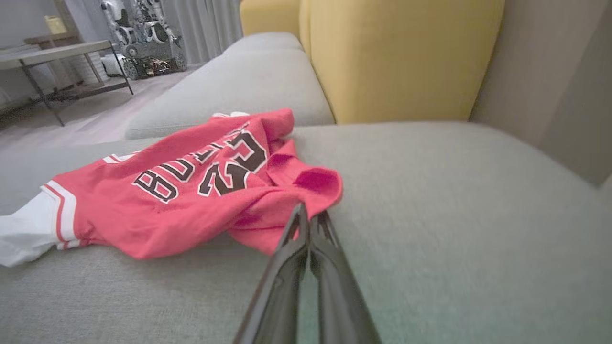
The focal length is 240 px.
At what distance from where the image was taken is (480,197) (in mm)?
246

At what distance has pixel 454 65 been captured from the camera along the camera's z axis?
0.468m

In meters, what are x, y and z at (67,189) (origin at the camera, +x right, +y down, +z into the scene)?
(-0.273, -0.001, 0.259)

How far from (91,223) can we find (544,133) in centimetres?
68.4

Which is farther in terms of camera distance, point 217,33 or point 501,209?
point 217,33

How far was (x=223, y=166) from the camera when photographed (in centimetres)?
24.3

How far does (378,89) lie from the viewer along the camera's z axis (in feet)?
1.635

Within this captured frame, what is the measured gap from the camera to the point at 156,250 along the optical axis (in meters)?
0.177

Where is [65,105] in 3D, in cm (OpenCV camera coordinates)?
(-212.8, -75.6, 198.4)

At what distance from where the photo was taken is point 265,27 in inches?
96.31

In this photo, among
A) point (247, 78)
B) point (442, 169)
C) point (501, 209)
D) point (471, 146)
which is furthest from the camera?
point (247, 78)

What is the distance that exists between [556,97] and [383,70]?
301 mm

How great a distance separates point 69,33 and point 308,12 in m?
2.593

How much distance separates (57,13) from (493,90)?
395.9 centimetres

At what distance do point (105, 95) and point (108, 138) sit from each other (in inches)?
49.96

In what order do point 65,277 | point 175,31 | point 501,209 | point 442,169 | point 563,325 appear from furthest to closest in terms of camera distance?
point 175,31
point 442,169
point 501,209
point 65,277
point 563,325

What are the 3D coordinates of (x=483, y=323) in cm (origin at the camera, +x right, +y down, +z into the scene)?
(11.9, 8.9, 15.4)

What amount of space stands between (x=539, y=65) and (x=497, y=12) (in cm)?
12.6

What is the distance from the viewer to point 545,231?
20.8cm

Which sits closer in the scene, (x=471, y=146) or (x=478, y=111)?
(x=471, y=146)

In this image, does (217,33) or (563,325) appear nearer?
(563,325)

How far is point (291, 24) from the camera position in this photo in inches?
93.64

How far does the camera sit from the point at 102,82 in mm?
2620
